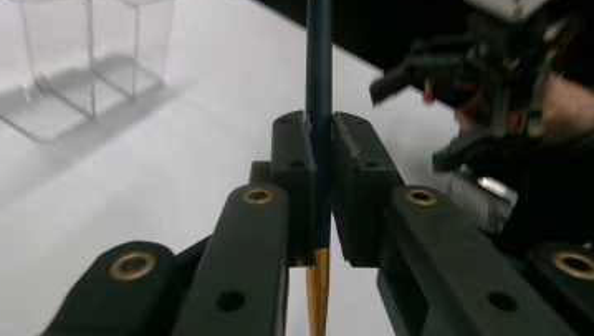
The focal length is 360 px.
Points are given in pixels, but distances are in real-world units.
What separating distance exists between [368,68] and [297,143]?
460 millimetres

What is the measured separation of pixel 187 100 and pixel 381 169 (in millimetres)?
284

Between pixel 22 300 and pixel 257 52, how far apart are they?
353mm

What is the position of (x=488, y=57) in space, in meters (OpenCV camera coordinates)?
(0.156, -0.090, 0.291)

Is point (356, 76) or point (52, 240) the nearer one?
point (52, 240)

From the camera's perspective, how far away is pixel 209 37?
0.432 m

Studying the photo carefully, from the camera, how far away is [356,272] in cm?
26.1

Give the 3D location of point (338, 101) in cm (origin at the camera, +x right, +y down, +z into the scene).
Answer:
(4.9, -7.8, 42.7)

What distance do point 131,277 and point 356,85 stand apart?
1.465 feet

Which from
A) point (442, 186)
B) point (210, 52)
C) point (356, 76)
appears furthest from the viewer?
point (356, 76)

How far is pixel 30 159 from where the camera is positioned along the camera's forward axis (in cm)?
23.3

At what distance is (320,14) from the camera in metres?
0.121

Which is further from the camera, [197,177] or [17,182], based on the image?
[197,177]

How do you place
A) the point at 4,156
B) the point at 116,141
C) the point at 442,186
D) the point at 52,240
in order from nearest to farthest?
the point at 52,240 < the point at 4,156 < the point at 116,141 < the point at 442,186

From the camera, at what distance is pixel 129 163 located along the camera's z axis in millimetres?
259

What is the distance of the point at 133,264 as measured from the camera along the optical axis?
62 mm

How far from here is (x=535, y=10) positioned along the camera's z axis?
24.3cm

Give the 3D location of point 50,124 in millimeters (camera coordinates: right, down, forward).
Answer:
(-169, -29, 244)

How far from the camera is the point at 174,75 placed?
35.4 centimetres

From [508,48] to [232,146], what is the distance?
22.6cm

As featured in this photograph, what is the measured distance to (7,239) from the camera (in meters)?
0.193

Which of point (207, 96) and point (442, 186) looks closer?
point (207, 96)

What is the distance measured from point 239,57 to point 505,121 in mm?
289
